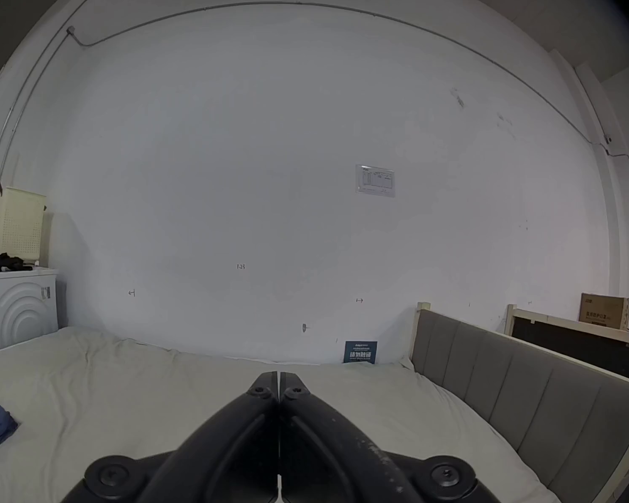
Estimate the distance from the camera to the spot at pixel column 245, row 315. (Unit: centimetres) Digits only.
112.4
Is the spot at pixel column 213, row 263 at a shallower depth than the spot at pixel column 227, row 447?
Nope.
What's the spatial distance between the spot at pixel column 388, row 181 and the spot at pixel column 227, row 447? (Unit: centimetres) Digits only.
136.4
